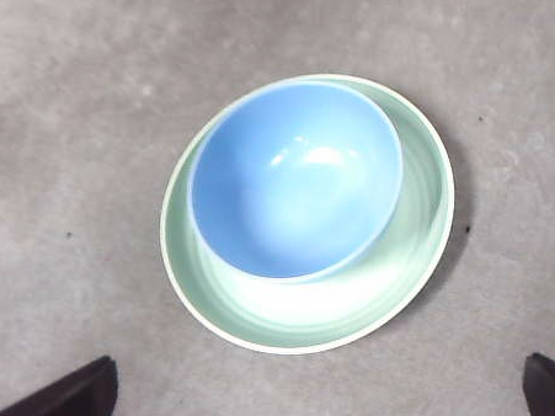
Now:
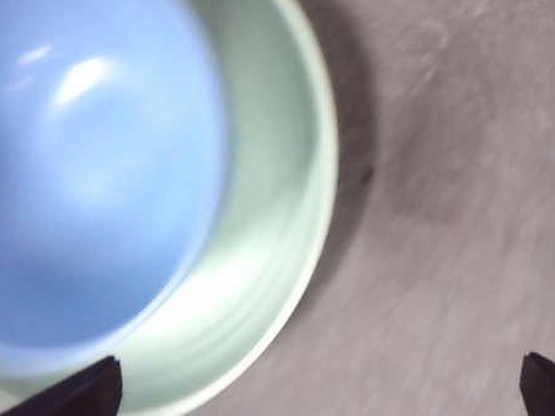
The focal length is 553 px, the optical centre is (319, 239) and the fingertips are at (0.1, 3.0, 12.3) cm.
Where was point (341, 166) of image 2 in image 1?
[453, 220]
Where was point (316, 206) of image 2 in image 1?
[438, 238]
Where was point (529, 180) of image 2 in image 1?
out of view
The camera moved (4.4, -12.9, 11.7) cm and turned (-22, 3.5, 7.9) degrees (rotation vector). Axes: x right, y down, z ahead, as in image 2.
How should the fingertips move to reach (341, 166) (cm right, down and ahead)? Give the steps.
Same point in image 1: (453, 220)
Lens distortion: small
With the camera's turn undone = (453, 220) rotated by (22, -3.5, -7.9) degrees = (409, -23)
Disparity in y = -23 - 166 = -189 px
Pixels from centre = -23 - 239 = -262 px
Depth = (focal length * move down - pixels from centre * move ahead) / disparity = (553 * (-12.9) - (-262) * 11.7) / (-189) = (-7133.7 - (-3065.4)) / (-189) = -4068.3 / (-189) = 21.5 cm
Right of the camera = (x - centre x) * depth / focal length = (341 - 319) * 21.5 / 553 = 0.9 cm
Down from the camera = (y - centre y) * depth / focal length = (166 - 239) * 21.5 / 553 = -2.8 cm
From the fingertips = (right, down, depth) - fingertips = (0.9, -2.8, 21.5) - (0.1, 3.0, 12.3) = (0.8, -5.8, 9.2) cm
Between the fingers? no
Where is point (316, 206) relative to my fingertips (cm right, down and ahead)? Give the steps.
Same point in image 1: (438, 238)
Lens distortion: small
With the camera's turn undone = (438, 238) rotated by (22, -3.5, -7.9) degrees = (394, 0)
Disparity in y = 0 - 206 = -206 px
Pixels from centre = 0 - 239 = -239 px
Depth = (focal length * move down - pixels from centre * move ahead) / disparity = (553 * (-12.9) - (-239) * 11.7) / (-206) = (-7133.7 - (-2796.3)) / (-206) = -4337.4 / (-206) = 21.1 cm
Right of the camera = (x - centre x) * depth / focal length = (316 - 319) * 21.1 / 553 = -0.1 cm
Down from the camera = (y - centre y) * depth / focal length = (206 - 239) * 21.1 / 553 = -1.3 cm
From the fingertips = (right, down, depth) - fingertips = (-0.1, -1.3, 21.1) - (0.1, 3.0, 12.3) = (-0.2, -4.3, 8.8) cm
Between the fingers? no
